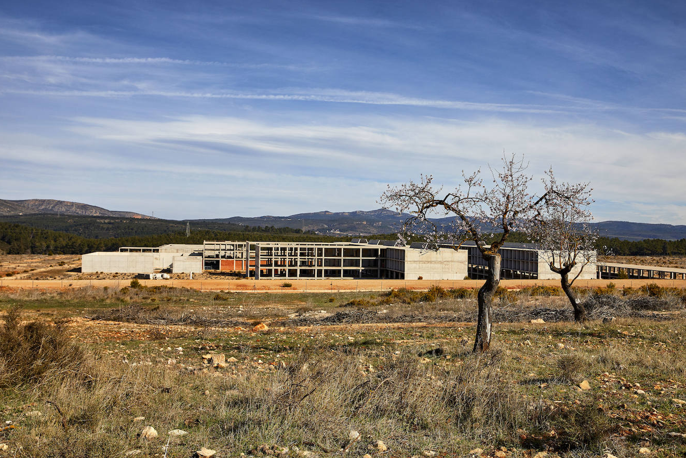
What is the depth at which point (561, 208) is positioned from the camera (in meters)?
17.0

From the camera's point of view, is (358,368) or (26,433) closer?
(26,433)

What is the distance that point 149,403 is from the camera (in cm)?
694

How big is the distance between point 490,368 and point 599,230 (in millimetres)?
18408

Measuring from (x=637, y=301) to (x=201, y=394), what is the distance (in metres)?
23.5

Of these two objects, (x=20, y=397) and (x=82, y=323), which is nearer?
(x=20, y=397)

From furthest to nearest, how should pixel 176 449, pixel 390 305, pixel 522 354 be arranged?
pixel 390 305 > pixel 522 354 > pixel 176 449

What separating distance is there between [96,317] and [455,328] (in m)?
16.5

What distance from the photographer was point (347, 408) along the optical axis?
272 inches

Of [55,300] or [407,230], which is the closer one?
[407,230]

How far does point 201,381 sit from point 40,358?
9.84 feet

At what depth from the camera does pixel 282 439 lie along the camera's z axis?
6.03 metres

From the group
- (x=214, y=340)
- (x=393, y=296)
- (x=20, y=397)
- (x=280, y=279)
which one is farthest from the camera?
(x=280, y=279)

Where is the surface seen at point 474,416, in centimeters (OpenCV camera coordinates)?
(192, 274, 676)

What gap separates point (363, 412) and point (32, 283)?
183 ft

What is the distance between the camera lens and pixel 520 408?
22.9 ft

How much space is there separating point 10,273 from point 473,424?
81.2m

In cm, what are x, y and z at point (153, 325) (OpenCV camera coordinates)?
(-798, 406, 1961)

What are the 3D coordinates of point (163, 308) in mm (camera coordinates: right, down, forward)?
(-11481, 5109, 29849)

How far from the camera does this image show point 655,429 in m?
6.52

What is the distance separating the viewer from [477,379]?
8157mm

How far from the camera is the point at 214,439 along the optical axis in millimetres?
5946

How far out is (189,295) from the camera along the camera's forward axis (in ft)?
139
